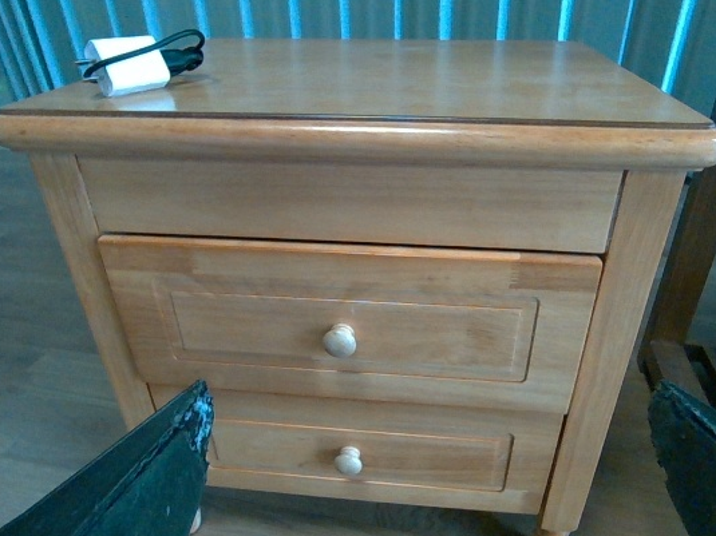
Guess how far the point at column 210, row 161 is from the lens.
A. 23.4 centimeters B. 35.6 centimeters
B
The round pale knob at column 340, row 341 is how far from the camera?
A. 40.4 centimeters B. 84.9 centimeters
A
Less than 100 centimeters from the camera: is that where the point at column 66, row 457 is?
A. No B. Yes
B
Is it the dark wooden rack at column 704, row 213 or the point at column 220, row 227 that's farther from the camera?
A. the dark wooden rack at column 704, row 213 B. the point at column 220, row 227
A
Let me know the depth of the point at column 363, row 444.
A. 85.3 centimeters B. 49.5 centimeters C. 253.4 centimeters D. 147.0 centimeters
B
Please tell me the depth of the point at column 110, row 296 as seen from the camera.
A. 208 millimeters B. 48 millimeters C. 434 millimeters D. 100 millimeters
C
